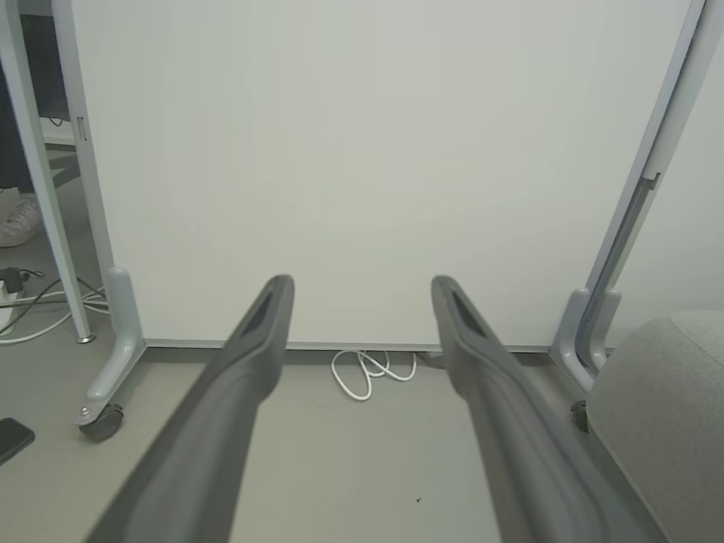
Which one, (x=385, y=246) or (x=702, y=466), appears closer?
(x=702, y=466)

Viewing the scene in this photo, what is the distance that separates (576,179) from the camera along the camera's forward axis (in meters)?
0.68

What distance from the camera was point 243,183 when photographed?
0.65 m

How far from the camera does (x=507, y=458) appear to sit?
0.197ft

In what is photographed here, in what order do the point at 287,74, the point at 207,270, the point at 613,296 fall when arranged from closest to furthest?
the point at 287,74 < the point at 207,270 < the point at 613,296

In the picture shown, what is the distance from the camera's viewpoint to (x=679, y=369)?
47.5cm

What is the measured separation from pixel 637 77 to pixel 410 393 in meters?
0.75

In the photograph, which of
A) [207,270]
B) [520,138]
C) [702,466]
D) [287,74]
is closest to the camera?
[702,466]

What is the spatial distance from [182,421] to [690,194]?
0.97 m

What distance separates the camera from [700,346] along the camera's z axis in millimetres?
471

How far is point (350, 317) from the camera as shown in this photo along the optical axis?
79.5 centimetres

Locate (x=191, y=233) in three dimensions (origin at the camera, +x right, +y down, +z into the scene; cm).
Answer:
(-31.2, -7.0, 68.6)

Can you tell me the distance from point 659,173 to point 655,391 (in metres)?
0.44

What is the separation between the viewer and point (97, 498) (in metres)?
0.57

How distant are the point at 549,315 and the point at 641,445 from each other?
35.9 centimetres

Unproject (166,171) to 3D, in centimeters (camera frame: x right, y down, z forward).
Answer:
(-33.3, -17.1, 63.2)

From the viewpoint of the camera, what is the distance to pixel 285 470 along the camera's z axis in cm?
64.2

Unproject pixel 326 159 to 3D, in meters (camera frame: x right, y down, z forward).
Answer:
(-0.061, -0.195, 0.639)

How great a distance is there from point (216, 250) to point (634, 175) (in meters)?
0.82

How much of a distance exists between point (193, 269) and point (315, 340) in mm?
289

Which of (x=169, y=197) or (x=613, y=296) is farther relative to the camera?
(x=613, y=296)

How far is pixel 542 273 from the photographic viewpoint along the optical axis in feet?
2.56

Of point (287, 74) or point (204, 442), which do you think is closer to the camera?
point (204, 442)
